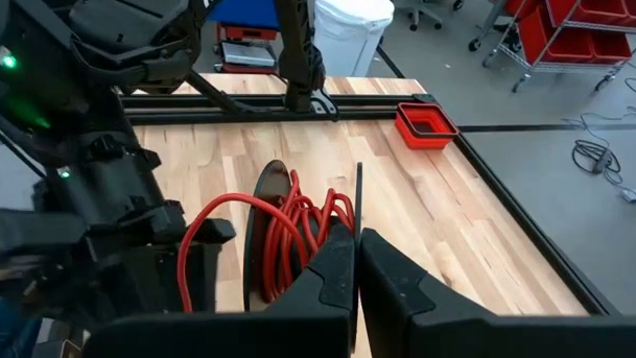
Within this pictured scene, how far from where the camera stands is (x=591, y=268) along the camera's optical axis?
5.503 feet

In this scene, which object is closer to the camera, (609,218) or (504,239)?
(504,239)

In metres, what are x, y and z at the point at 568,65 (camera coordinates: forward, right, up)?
(2.872, 2.178, 0.989)

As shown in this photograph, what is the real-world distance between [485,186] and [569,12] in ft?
8.79

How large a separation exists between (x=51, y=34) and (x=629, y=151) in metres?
3.52

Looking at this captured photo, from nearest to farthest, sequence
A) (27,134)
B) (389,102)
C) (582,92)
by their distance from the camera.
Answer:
(27,134), (389,102), (582,92)

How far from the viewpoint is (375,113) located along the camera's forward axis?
80.4cm

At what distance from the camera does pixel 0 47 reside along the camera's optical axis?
15.0cm

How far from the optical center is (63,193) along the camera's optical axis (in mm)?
197

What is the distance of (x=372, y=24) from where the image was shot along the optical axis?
174.5 centimetres

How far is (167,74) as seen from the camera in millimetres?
236

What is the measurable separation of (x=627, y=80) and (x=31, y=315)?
501.2 centimetres

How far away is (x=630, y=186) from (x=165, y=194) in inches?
115.78

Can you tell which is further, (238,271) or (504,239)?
(504,239)

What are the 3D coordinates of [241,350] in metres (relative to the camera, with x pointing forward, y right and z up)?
(0.034, -0.008, -0.017)

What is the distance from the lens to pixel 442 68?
9.624ft

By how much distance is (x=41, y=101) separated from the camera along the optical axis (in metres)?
0.18
